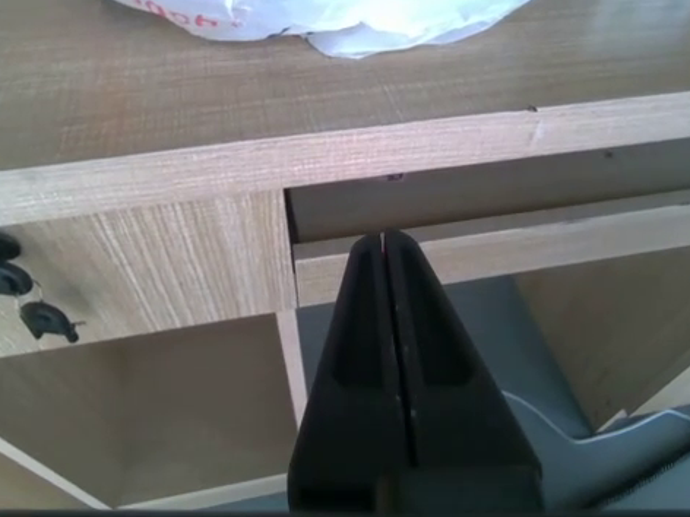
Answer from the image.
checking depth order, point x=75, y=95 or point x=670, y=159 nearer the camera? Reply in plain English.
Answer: It looks like point x=75, y=95 is nearer.
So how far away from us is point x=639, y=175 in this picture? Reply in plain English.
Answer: I'd say 0.31 m.
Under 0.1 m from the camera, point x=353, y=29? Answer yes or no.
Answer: No
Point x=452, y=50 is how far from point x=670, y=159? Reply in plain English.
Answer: It's about 0.17 m.
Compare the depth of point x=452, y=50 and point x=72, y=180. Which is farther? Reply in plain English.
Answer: Point x=452, y=50 is further away.
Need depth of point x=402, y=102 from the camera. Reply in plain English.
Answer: The depth is 0.23 m.
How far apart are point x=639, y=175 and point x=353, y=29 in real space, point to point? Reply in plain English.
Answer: It's about 0.21 m.
